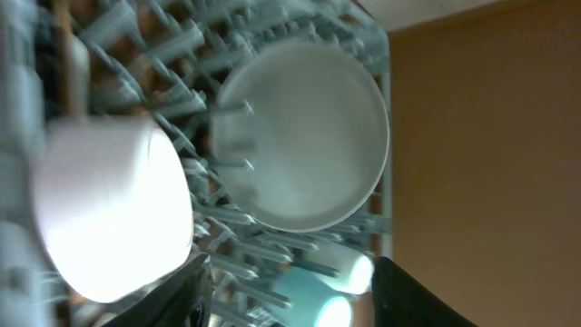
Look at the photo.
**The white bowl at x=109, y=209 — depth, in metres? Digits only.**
0.173

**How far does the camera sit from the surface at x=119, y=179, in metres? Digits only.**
0.176

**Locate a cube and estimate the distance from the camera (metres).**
not in this picture

